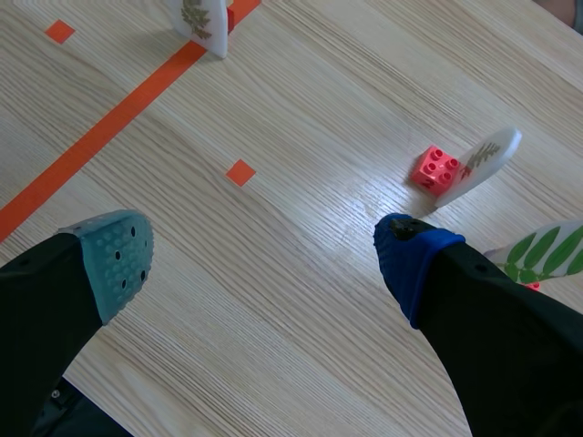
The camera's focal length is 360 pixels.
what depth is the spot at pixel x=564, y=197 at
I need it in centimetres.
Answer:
~37.4 centimetres.
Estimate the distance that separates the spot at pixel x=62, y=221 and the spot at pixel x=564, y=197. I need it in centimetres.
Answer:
~48.5 centimetres.
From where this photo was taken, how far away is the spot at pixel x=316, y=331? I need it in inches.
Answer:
~11.8 inches.
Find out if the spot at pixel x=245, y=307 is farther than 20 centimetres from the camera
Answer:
Yes.
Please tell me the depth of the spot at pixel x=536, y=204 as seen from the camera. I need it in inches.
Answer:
~14.4 inches.
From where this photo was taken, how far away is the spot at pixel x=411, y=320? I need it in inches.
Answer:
~4.2 inches.
